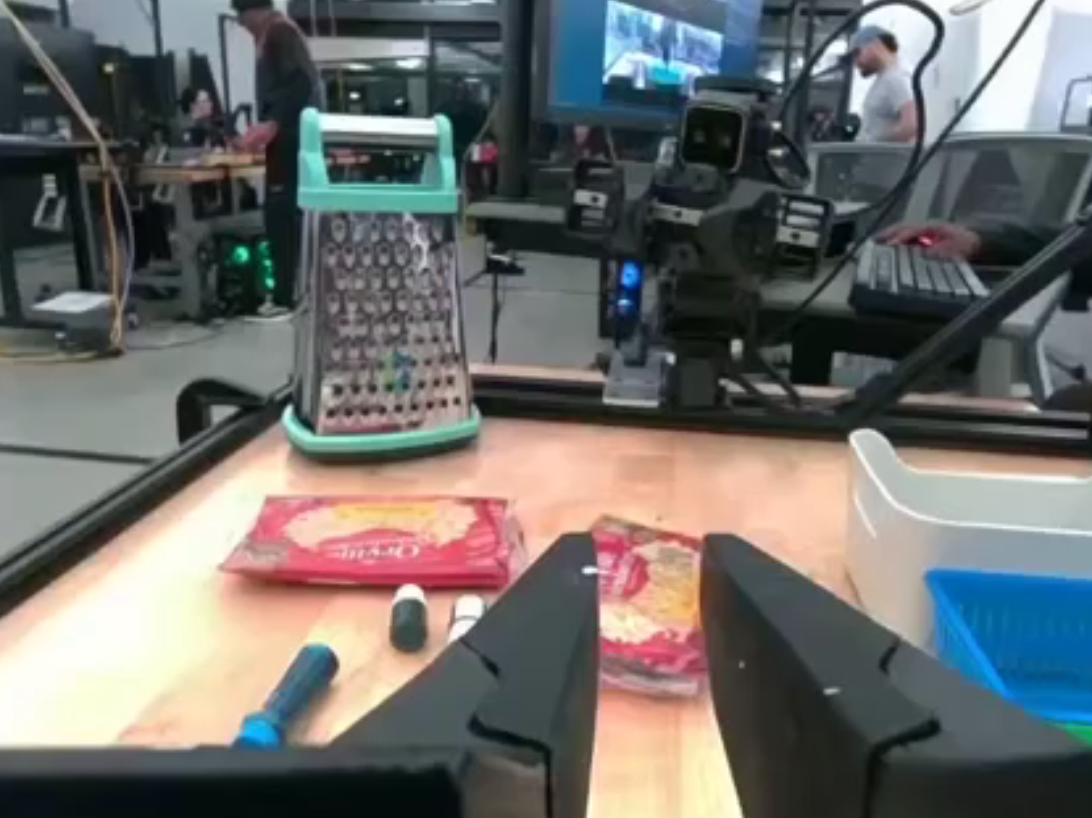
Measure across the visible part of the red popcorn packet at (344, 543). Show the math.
Real size ≈ 16.6 cm
Endpoints: (240, 543), (522, 543)
Apparent size = 522 - 240 = 282 px
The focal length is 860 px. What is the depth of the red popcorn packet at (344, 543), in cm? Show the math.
Distance = focal length * real size / apparent size = 860 * 16.6 / 282 = 50.6 cm
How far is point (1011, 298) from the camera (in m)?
0.705
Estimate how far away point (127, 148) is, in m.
4.033
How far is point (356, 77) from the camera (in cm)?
478.7
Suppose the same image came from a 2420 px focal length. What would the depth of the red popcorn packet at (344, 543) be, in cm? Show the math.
Distance = focal length * real size / apparent size = 2420 * 16.6 / 282 = 142.5 cm
